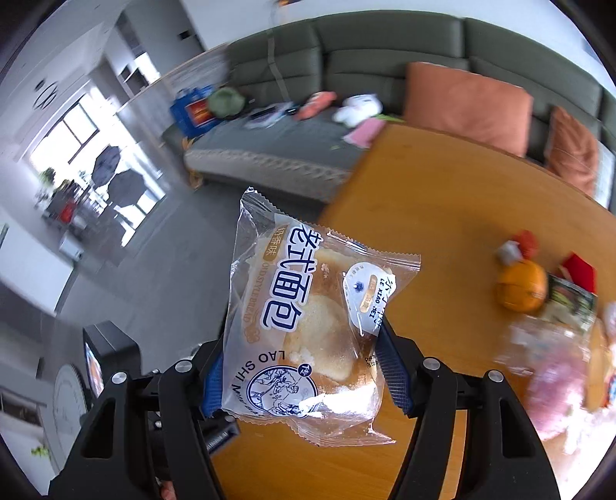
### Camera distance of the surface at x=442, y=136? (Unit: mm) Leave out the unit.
380

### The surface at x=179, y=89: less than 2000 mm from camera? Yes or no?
Yes

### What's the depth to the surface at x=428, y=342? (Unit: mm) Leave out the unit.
221

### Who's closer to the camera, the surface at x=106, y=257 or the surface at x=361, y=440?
surface at x=361, y=440

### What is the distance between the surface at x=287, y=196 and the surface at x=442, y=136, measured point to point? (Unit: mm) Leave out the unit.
778

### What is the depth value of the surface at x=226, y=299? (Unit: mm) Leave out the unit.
1155

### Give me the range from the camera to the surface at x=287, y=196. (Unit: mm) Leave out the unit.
1062

